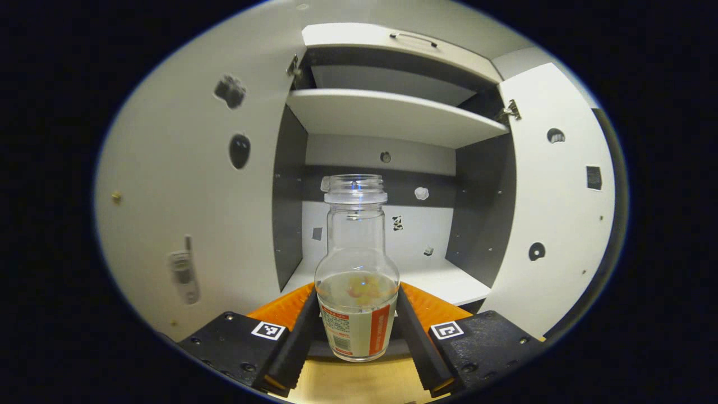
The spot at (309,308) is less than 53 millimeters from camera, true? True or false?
false
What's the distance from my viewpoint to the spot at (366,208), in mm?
approximately 107 millimeters
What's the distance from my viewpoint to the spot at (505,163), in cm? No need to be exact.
approximately 30 centimeters
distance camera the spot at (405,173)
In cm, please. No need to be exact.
approximately 52 centimeters
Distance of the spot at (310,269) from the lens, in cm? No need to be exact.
approximately 45 centimeters
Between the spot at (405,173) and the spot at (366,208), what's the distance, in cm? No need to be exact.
approximately 45 centimeters
